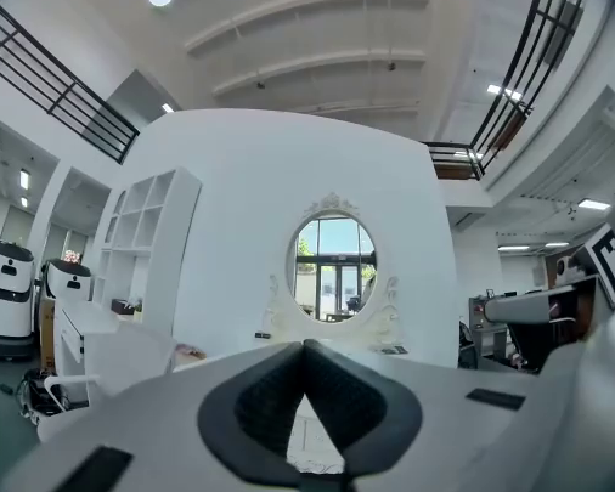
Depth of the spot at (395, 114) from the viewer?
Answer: 4.43m.
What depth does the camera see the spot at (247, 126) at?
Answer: 1.43m.
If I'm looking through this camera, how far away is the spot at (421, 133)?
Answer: 4.36m.
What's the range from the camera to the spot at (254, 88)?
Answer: 3.85m.
